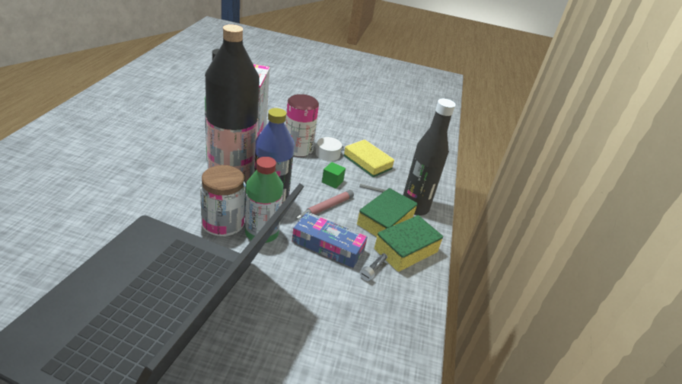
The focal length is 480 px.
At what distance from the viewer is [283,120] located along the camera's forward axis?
0.796m

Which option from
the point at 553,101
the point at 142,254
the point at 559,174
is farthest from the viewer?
the point at 553,101

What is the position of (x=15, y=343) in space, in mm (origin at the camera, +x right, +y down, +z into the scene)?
(-408, 190, 603)

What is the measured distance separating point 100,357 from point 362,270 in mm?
389

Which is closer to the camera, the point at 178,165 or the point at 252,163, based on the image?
the point at 252,163

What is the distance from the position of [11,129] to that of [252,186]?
2139 mm

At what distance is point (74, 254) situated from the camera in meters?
0.744

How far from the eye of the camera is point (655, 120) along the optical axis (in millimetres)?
720

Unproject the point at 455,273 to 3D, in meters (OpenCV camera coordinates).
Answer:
(0.470, 0.333, 1.972)

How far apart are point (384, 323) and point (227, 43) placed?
0.492 metres

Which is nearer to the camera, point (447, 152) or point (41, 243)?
point (41, 243)

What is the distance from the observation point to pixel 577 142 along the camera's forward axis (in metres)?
1.022

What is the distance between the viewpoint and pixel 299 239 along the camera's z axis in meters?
0.825

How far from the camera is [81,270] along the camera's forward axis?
0.707m

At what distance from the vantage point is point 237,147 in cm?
82.7

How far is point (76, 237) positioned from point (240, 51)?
39.7 cm

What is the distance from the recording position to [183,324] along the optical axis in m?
0.455

